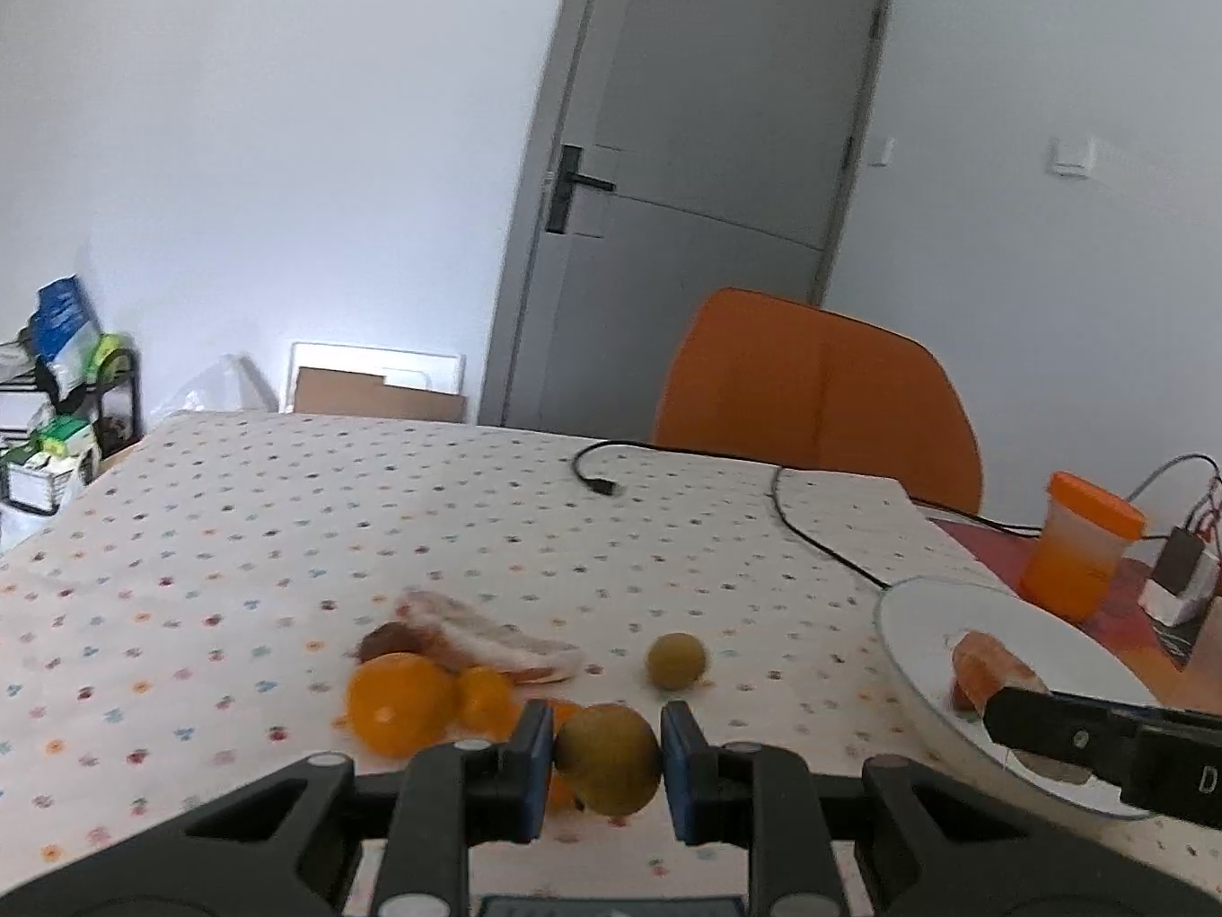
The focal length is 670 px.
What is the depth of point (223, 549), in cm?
31.5
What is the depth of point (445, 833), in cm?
7.5
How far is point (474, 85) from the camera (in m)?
1.32
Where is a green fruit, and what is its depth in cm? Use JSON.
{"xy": [607, 759], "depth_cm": 12.8}
